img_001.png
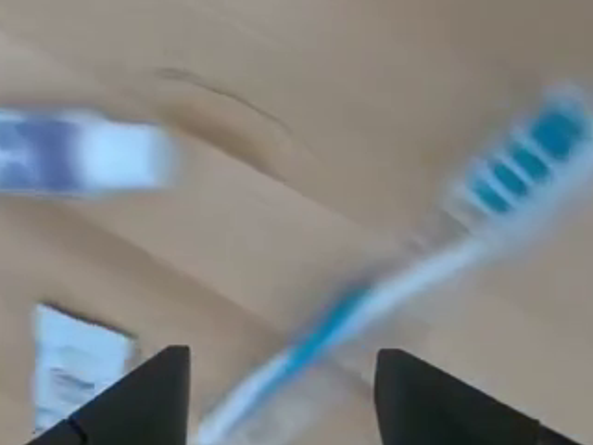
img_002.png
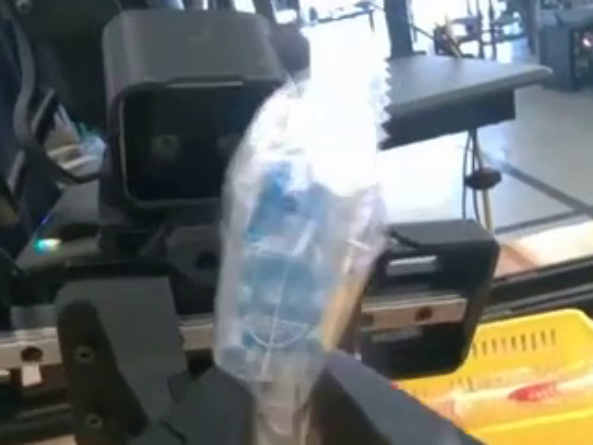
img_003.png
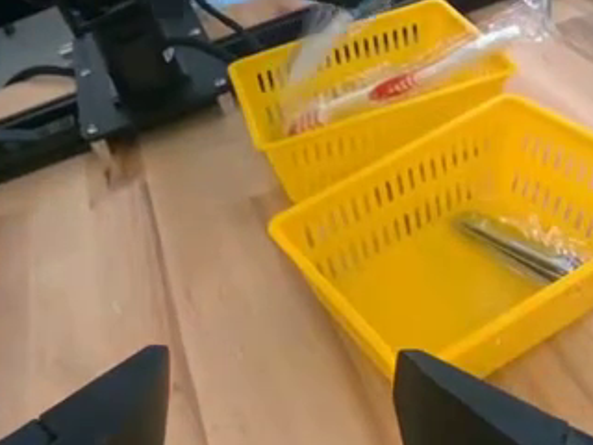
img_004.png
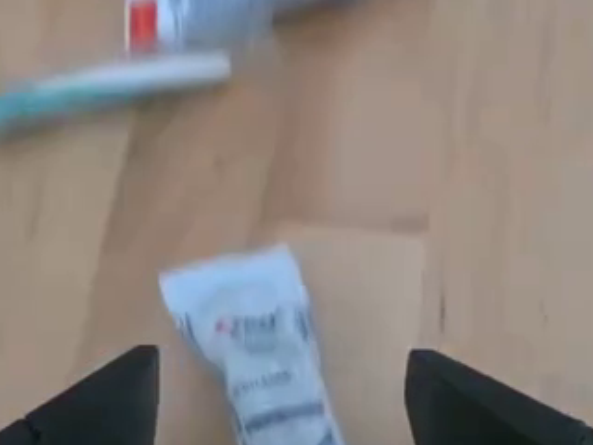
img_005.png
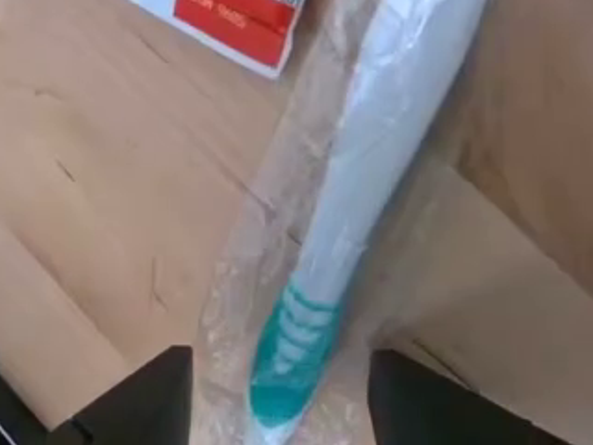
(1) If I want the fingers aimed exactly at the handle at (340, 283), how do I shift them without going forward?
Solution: 0.6 cm right and 1.9 cm up, then it's aligned.
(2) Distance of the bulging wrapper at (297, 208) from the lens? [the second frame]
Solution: Approximately 8.7 cm.
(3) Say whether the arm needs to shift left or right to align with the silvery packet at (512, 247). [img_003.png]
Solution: It's right for the silvery packet at (512, 247).
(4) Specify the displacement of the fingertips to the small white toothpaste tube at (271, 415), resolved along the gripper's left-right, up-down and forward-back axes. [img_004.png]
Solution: Move 0.3 cm left, 2.2 cm down and 1.7 cm forward.
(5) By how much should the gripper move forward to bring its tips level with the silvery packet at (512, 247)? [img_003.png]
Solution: 19.4 cm forward.
